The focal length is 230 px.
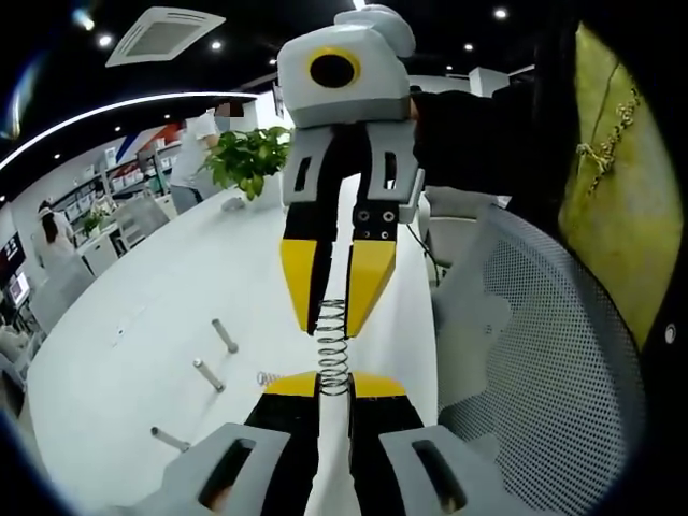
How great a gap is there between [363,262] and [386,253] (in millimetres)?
11

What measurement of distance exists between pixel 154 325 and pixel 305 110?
45.5 centimetres

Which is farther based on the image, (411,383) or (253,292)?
(253,292)

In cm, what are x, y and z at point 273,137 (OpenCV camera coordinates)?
(-21.3, -42.8, 63.4)

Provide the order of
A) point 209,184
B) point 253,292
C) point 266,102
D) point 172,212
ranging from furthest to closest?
point 266,102 > point 172,212 > point 209,184 > point 253,292

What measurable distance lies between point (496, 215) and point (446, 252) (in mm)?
784

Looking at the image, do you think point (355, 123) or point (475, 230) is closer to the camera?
point (355, 123)

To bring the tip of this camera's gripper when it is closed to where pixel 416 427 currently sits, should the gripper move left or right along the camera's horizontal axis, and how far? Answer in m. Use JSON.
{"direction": "right", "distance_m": 0.021}

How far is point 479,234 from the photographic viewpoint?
259 millimetres

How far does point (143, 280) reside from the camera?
48.2cm

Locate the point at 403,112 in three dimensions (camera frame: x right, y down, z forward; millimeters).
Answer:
(39, -93, 109)

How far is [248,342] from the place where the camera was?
0.29 metres

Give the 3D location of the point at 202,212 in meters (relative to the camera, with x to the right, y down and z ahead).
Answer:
(-0.688, -0.281, 0.978)

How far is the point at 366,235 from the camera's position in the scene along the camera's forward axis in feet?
0.35

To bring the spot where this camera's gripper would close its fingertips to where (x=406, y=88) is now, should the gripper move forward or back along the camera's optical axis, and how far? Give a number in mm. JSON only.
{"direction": "back", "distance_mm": 22}

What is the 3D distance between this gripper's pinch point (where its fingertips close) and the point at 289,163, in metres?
0.13

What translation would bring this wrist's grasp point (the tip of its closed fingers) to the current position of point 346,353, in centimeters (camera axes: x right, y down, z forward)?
(0.6, 4.6, 15.2)

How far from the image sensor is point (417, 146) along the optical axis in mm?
114

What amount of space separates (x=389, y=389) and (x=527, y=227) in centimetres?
23.3

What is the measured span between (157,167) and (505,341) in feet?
15.23

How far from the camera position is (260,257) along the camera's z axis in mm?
496

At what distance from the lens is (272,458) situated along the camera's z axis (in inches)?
1.70

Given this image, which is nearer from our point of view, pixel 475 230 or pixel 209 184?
pixel 475 230

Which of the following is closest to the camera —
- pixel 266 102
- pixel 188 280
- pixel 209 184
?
pixel 188 280

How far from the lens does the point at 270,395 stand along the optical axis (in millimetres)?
78

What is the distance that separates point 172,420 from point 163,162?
5.63 meters

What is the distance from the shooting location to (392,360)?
25.0 centimetres
